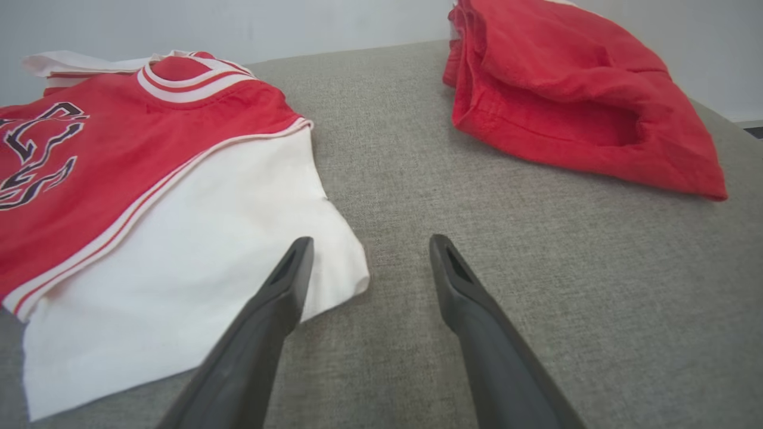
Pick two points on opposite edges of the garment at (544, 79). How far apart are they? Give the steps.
Physical size: about 13.9 cm
Opposite edges: (448, 59), (695, 112)
Apparent size = sqrt((695 - 448)^2 + (112 - 59)^2) = 253 px
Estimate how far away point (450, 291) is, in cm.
8.4
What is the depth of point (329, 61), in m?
0.29
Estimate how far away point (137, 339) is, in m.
0.11
